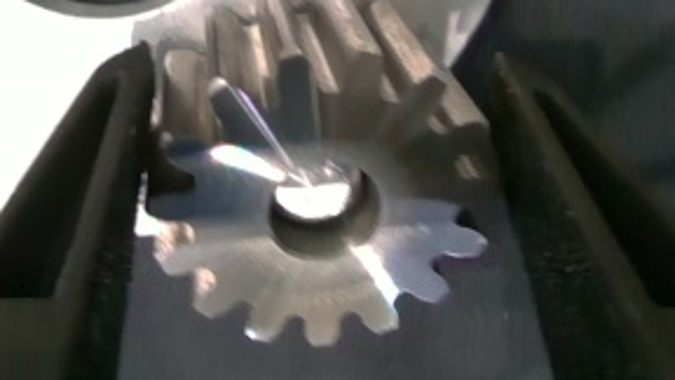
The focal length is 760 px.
How far away from the viewer does the smaller gear at (x=315, y=205) sit? -> 11.8 centimetres.
Okay, the spot at (x=476, y=158) versus the spot at (x=434, y=336): which one's closer to the camera? -> The spot at (x=476, y=158) sits closer.
From this vantage point, how far off is the spot at (x=598, y=308)? -> About 8.7 centimetres.
Which lies at a shorter distance from the camera: the spot at (x=158, y=69) or the spot at (x=350, y=322)? -> Should be the spot at (x=158, y=69).
Check: the spot at (x=263, y=22) nearer than 16 centimetres to camera? Yes or no? -> yes
what depth is the spot at (x=324, y=324) at -> The camera is 12.1 centimetres from the spot at (x=324, y=324).
I'd like to know the distance between the spot at (x=350, y=322) and the smaller gear at (x=315, y=205). -> Best guess: 6.4 centimetres.
